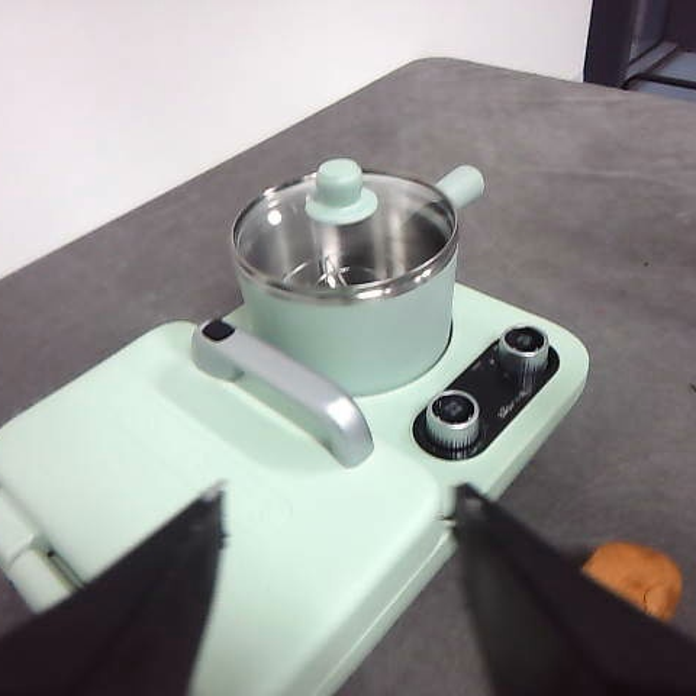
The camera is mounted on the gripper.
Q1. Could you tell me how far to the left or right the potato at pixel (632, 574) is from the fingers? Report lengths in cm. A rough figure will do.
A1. 17 cm to the right

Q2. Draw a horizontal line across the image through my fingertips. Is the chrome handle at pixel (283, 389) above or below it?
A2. above

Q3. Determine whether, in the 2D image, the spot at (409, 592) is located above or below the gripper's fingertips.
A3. below

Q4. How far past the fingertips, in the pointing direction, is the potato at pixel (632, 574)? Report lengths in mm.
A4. 203 mm

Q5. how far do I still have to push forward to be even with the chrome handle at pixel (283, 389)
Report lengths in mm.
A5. 239 mm

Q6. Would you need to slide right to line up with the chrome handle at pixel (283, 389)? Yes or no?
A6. no

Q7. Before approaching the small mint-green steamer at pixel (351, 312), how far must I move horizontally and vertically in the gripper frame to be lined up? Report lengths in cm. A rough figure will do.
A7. 1 cm to the right, 5 cm down

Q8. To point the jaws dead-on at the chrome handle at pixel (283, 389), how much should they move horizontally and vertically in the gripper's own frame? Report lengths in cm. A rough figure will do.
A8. 3 cm to the left, 8 cm down

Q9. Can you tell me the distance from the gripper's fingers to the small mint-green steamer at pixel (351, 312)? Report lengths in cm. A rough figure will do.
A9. 29 cm

